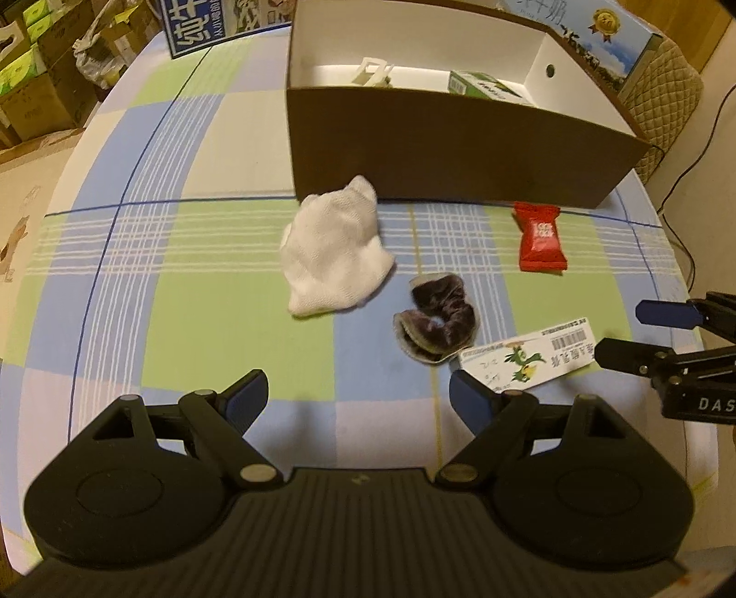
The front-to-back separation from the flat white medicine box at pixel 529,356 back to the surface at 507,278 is 58 mm.
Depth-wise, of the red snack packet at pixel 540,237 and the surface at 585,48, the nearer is the red snack packet at pixel 540,237.
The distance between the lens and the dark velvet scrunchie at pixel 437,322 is 222 mm.
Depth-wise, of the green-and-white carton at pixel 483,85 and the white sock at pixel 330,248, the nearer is the white sock.
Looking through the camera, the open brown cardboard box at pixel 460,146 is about 239 mm away.
